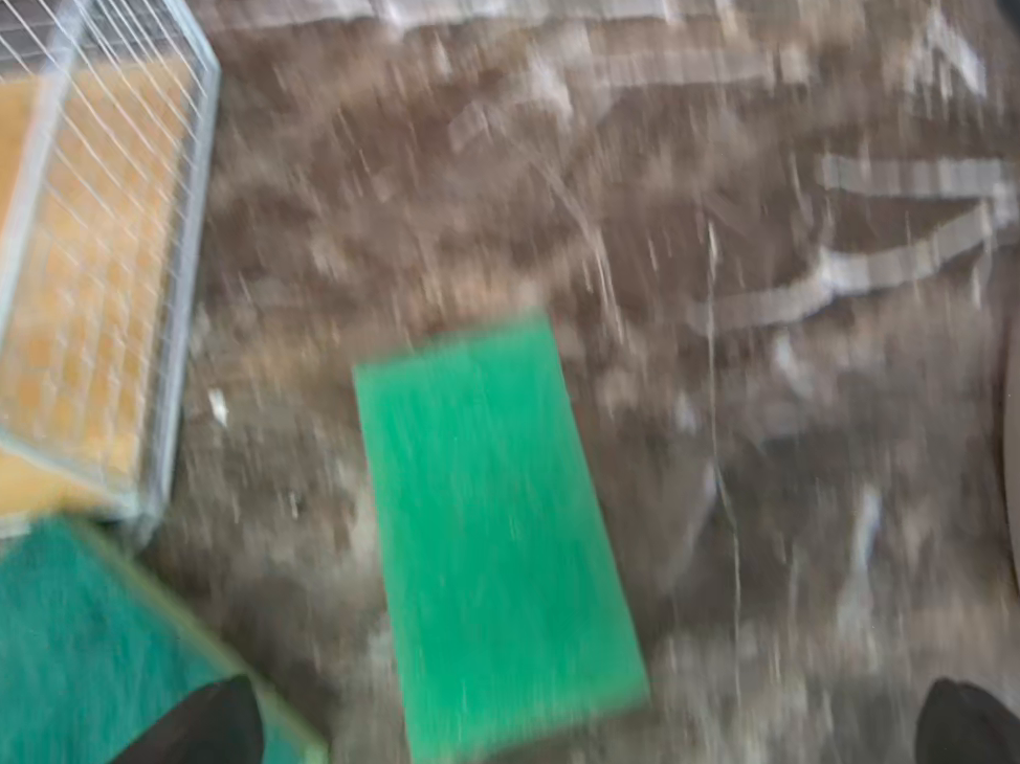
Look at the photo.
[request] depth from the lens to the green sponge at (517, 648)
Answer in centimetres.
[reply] 20.6
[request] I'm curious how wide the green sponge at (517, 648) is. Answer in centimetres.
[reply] 6.9
